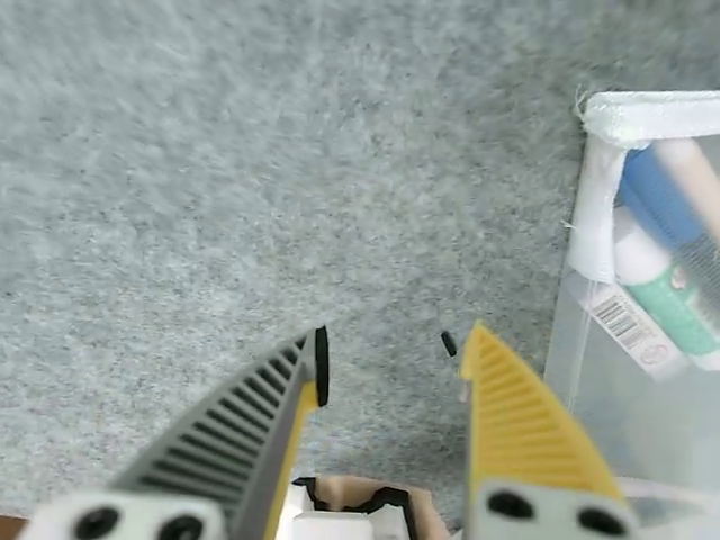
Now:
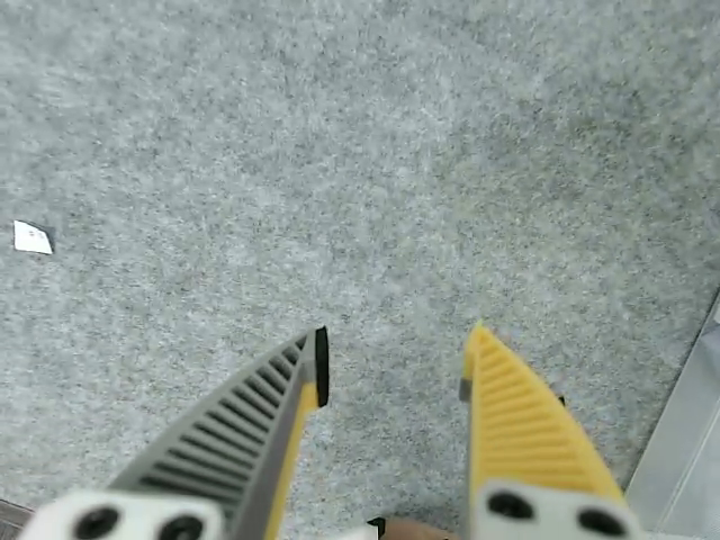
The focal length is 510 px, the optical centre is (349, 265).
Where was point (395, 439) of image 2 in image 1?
hidden
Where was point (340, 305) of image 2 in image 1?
[169, 279]
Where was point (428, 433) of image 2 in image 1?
hidden
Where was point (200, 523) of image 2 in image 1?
on the gripper
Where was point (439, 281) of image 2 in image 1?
[262, 236]
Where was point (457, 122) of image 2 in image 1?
[203, 52]
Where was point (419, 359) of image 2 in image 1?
[276, 320]
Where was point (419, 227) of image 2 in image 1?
[215, 181]
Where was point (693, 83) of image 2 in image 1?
out of view
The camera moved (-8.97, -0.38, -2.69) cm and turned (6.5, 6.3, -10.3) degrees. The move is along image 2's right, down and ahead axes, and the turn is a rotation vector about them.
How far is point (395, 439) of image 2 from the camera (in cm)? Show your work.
Match in image 1: hidden, so can't triangulate
Depth by eye ≈ 25.0 cm
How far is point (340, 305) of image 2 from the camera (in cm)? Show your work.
Match in image 1: (169, 279)
Lens distortion: small
With the camera's turn undone = (169, 279) rotated by (-6.5, -6.3, 10.3) degrees = (97, 300)
Shift in x = 97 - 340 = -243 px
Pixels from centre = 97 - 349 = -252 px
Depth = (focal length × move right - pixels from centre × move ahead) / shift = (510 × (-8.97) - (-252) × (-2.69)) / (-243) = (-4574.7 - 677.88) / (-243) = -5252.58 / (-243) = 21.6 cm
